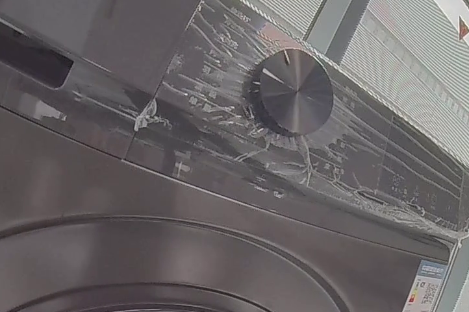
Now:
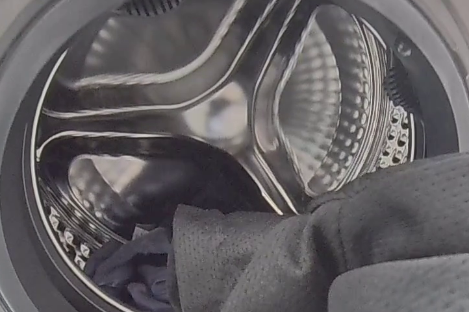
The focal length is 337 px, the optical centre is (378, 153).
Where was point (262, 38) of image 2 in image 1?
hidden
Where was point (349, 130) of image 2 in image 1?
hidden
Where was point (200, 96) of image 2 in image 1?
hidden
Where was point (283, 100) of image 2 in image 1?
hidden
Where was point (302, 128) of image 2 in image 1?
hidden
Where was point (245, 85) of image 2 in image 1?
hidden
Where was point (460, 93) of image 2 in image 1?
out of view
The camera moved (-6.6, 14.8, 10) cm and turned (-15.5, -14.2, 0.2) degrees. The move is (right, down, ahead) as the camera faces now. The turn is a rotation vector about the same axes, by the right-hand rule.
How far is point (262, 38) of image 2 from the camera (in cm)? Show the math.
In image 1: hidden, so can't triangulate
Estimated depth: about 40.3 cm
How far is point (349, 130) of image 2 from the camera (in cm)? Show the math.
In image 1: hidden, so can't triangulate
Estimated depth: about 52.9 cm
